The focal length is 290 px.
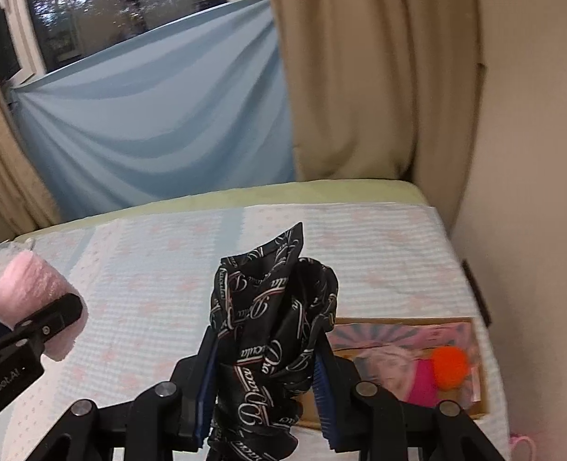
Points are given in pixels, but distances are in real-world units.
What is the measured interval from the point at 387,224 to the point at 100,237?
919 millimetres

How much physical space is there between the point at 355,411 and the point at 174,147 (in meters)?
1.132

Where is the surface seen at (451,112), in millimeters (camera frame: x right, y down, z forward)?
(493, -355, 678)

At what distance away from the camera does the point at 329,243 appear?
692mm

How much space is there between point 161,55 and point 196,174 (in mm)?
513

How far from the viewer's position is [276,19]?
61.5 cm

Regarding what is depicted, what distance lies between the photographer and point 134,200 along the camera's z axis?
3.818 feet

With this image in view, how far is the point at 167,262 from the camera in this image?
713 millimetres

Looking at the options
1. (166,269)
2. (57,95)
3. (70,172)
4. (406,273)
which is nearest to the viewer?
(406,273)

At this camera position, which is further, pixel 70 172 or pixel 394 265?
pixel 70 172

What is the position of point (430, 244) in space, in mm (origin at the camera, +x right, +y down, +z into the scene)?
(371, 26, 649)

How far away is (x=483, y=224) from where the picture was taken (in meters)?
0.702

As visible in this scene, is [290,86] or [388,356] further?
[290,86]

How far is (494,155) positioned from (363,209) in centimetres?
42.7

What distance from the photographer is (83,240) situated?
33.66 inches

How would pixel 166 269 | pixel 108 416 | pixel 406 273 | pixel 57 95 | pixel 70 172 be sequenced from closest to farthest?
pixel 108 416 < pixel 406 273 < pixel 166 269 < pixel 57 95 < pixel 70 172

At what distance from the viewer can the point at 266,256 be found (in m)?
0.124

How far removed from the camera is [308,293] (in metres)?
0.113

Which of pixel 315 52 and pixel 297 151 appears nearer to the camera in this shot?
pixel 315 52

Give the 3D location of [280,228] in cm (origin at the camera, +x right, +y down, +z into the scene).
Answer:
(-0.8, -0.5, 75.5)

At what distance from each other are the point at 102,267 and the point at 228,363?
0.834m

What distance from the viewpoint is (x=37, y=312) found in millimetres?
95

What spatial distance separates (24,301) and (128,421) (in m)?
0.094
